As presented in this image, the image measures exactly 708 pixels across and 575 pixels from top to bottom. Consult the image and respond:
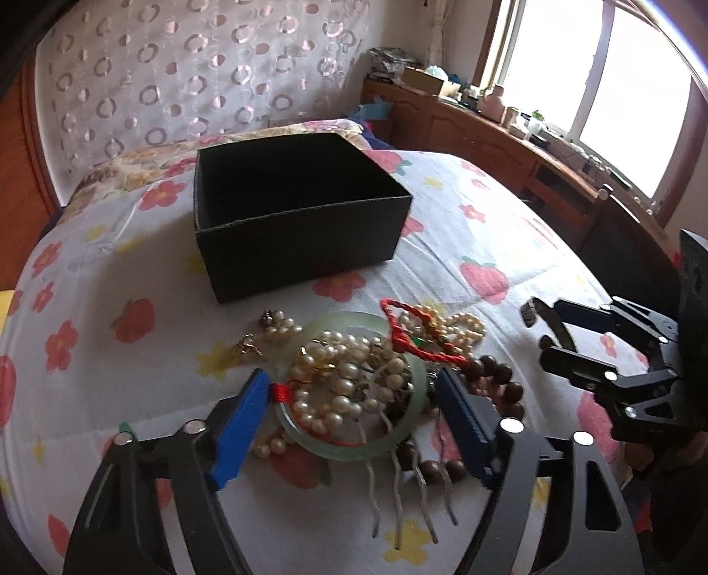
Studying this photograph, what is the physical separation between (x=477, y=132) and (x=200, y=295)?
151.3 centimetres

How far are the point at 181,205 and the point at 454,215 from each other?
0.911 feet

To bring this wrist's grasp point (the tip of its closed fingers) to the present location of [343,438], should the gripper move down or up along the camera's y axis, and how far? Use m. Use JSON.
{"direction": "down", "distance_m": 0.028}

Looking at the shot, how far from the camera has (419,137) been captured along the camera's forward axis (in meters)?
1.47

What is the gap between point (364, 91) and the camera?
5.497ft

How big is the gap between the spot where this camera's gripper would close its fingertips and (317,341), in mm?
23

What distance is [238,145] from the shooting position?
7.27 inches

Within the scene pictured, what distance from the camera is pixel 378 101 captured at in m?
1.59

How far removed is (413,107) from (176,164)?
1423mm

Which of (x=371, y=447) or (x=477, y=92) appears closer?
(x=371, y=447)

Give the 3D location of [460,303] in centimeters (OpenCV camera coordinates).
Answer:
(7.7, 0.2, 18.6)

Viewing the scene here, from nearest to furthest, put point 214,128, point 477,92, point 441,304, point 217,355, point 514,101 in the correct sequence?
point 217,355 < point 441,304 < point 514,101 < point 477,92 < point 214,128

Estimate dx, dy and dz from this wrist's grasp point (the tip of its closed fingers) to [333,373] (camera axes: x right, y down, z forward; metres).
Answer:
(-0.009, -0.001, -0.008)

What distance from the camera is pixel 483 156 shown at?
3.794 feet

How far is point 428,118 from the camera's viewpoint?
53.06 inches

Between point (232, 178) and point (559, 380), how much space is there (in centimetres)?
31.1

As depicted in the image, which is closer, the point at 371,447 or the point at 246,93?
the point at 371,447

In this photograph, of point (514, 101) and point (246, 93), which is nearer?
point (514, 101)

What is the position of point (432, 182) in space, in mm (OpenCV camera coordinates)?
(98, -147, 306)

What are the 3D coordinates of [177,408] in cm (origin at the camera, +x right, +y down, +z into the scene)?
(-9.1, 5.5, 11.2)

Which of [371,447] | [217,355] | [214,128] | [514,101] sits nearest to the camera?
[371,447]

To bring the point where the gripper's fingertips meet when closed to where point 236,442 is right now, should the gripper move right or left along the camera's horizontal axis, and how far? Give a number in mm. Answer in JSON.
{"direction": "left", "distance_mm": 38}

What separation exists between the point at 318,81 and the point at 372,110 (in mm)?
498

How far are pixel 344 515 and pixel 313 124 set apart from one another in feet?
4.62

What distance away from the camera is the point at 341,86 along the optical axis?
1.58m

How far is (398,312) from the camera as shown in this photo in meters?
0.17

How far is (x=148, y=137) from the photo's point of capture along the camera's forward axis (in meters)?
1.18
